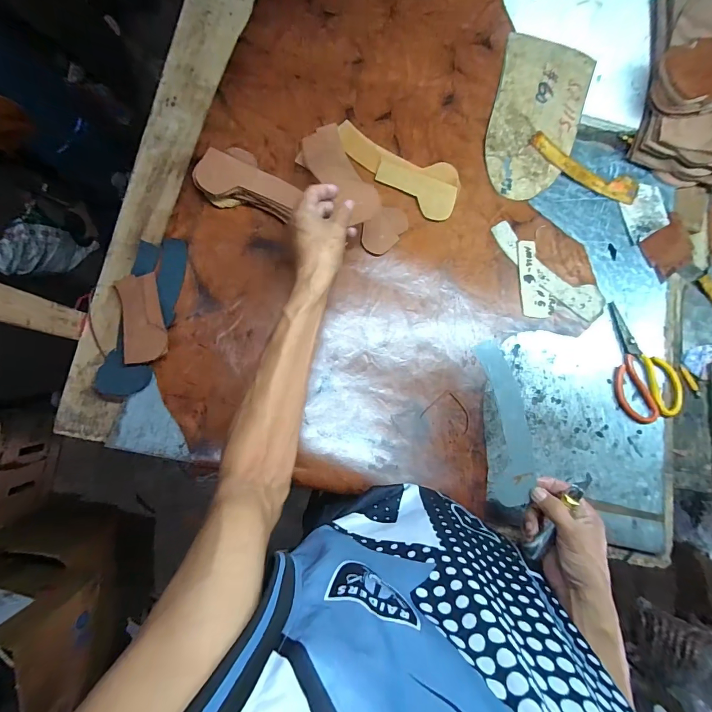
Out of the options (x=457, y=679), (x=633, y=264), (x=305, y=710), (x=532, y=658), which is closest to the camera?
(x=305, y=710)

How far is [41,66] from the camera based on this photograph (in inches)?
43.48

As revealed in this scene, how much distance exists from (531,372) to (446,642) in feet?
1.321

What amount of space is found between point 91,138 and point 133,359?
122.1 centimetres

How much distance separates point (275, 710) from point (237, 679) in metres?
0.023

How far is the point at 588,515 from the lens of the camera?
42.1 cm

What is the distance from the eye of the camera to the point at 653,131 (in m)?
0.580

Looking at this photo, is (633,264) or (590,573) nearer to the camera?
(590,573)

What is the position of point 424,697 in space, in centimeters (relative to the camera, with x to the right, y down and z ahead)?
(3.5, 17.5, 18.8)

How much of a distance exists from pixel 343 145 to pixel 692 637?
6.015 feet

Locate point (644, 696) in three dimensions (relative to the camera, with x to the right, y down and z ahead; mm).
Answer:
(942, 1110, 1196)

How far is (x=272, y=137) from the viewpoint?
55.3cm

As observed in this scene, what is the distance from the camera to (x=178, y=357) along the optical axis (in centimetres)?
49.0

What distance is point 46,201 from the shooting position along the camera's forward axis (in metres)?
1.149

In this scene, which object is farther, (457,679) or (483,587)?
(483,587)

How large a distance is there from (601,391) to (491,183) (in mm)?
364

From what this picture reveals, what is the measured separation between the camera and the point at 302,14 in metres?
0.583

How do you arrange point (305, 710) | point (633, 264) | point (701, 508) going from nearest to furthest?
1. point (305, 710)
2. point (633, 264)
3. point (701, 508)

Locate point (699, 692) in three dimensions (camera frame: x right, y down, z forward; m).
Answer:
(1.082, 1.059, 1.157)

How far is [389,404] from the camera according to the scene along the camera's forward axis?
20.31 inches

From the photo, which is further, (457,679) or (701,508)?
(701,508)

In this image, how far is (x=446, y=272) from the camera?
55.3 cm

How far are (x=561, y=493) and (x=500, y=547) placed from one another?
4.27 inches
